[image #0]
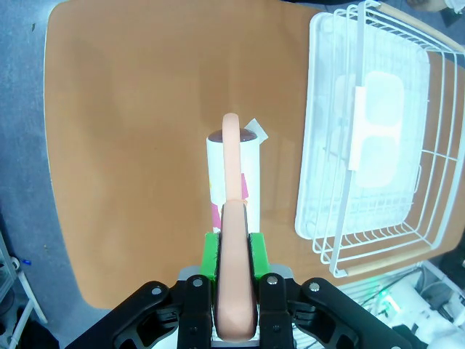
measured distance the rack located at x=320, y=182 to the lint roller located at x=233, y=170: 34.8 cm
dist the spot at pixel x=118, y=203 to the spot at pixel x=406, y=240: 70.3 cm
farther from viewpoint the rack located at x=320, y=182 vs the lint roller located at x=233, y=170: the rack
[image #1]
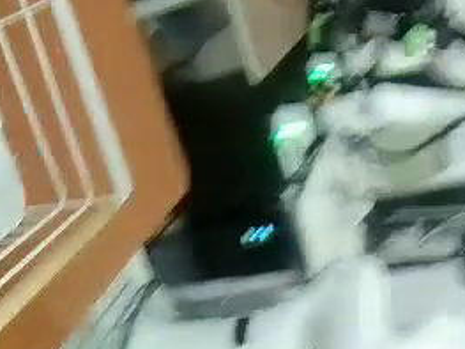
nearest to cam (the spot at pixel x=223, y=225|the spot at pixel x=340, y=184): the spot at pixel x=223, y=225
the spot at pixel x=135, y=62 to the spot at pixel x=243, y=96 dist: 94.0 cm
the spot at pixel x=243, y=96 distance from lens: 188.4 cm
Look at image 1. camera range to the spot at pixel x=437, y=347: 76.9 cm
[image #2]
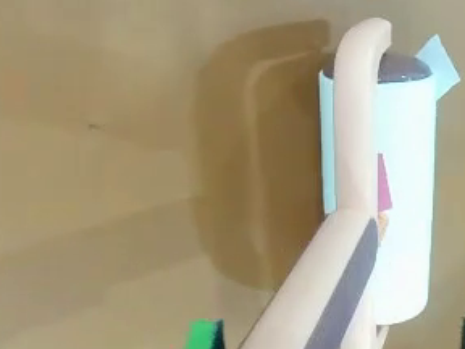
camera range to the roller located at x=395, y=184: 19.6 cm
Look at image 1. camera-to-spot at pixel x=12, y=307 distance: 41.6 cm
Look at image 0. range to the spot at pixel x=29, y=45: 86.1 cm
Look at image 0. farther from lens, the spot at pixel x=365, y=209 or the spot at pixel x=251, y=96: the spot at pixel x=365, y=209
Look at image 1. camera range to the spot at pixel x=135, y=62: 96.3 cm
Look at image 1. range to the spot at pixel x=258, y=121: 187.1 cm
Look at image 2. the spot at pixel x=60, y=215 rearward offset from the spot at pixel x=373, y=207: 2.7 cm
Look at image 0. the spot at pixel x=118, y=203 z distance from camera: 41.9 cm
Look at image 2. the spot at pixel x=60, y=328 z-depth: 21.4 cm
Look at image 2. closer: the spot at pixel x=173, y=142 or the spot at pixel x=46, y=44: the spot at pixel x=46, y=44
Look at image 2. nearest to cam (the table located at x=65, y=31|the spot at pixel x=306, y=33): the table located at x=65, y=31
